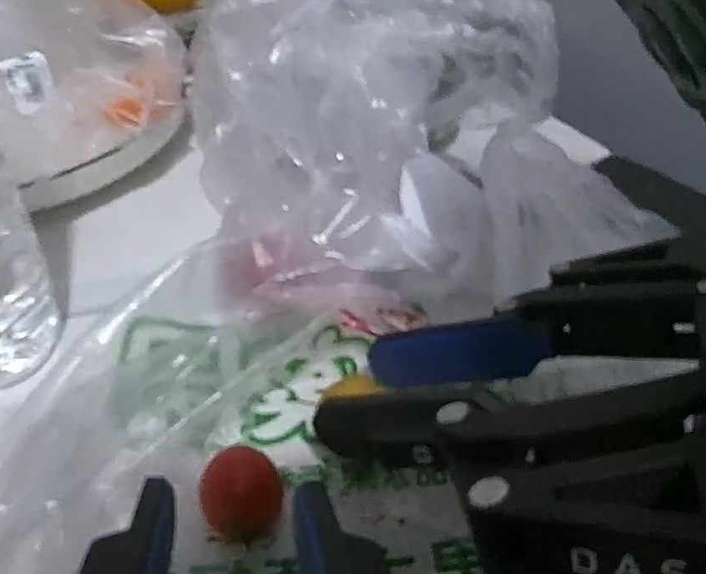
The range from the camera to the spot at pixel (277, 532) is 14 centimeters.
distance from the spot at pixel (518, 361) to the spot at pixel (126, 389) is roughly 12 centimeters
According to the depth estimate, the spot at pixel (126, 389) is 15 centimeters from the camera.
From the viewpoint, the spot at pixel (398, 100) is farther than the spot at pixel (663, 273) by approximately 6 centimeters.
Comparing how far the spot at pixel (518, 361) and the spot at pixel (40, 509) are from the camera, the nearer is the spot at pixel (40, 509).
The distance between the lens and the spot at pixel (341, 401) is 14 centimeters.
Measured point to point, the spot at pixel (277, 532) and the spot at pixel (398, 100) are 15 centimeters apart.
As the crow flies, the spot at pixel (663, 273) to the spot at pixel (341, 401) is 10 centimeters.
